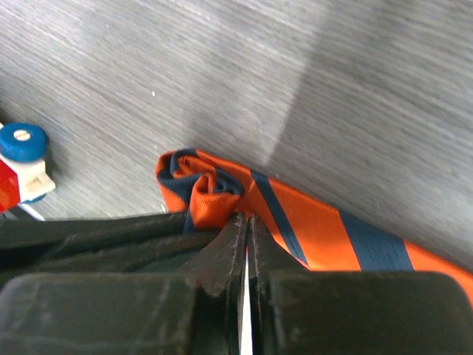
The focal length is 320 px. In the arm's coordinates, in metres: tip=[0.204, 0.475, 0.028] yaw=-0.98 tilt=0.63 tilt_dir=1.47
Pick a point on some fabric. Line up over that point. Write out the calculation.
Fabric: at (211, 188)
Spot straight below the gripper: (257, 208)
Gap right in the image: about -0.009 m
Gap up in the image: about 0.021 m
Image right, in the arm's axes = (cos(yaw), sin(yaw)) = (cos(-0.98), sin(-0.98)) = (0.557, -0.830)
Image up, in the arm's axes = (-sin(yaw), cos(yaw)) = (0.830, 0.557)
Move = gap right * image right + gap up * image up = -0.009 * (0.557, -0.830) + 0.021 * (0.830, 0.557) = (0.012, 0.019) m
Goal = tip + move = (0.204, 0.475) + (0.012, 0.019) = (0.216, 0.494) m
Distance to move = sqrt(0.012^2 + 0.019^2) = 0.022 m
Lined up to begin with (within 0.02 m)? 0.022 >= 0.02, so no
